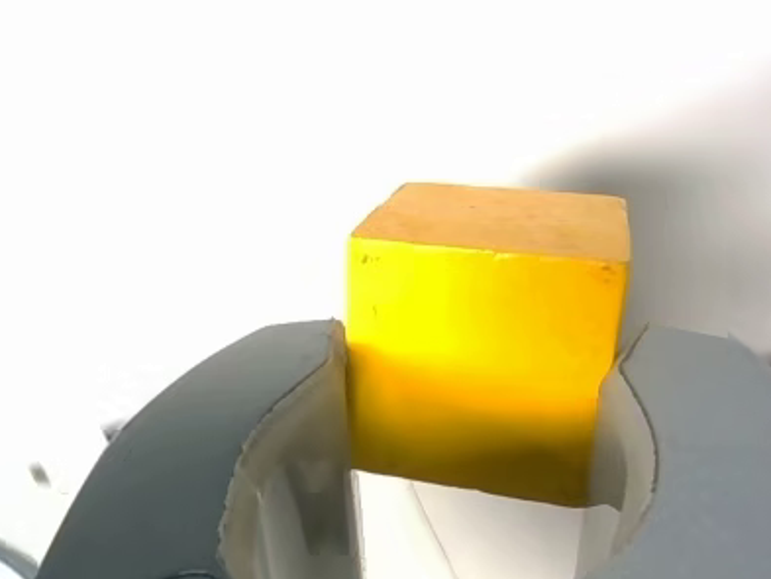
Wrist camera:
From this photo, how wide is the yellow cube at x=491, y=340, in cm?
3.8 cm
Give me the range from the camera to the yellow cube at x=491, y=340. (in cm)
10.7 cm
